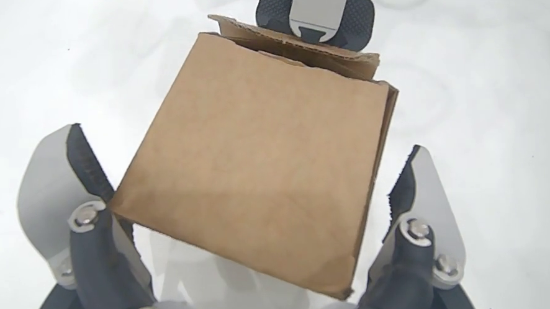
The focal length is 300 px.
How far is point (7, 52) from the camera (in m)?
0.222
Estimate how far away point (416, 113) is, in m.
0.208
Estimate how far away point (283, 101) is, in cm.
11.5
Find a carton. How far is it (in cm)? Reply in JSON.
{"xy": [252, 94], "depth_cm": 11.5}
